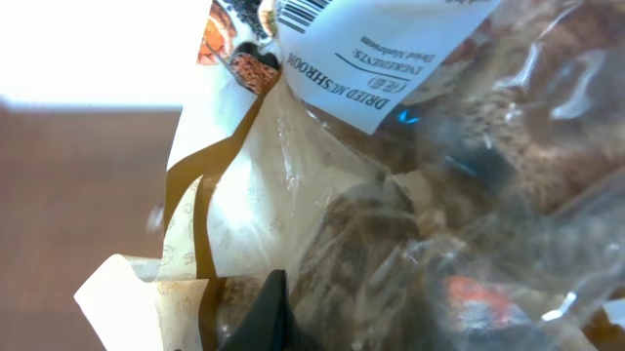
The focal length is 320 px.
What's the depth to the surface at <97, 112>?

615 millimetres

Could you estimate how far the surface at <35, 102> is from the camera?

630 millimetres

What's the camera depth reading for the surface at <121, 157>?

569 millimetres

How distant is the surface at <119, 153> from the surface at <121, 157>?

10 millimetres

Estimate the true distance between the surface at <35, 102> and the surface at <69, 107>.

77 millimetres

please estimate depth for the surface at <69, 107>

620 millimetres

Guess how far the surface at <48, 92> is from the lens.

614 millimetres

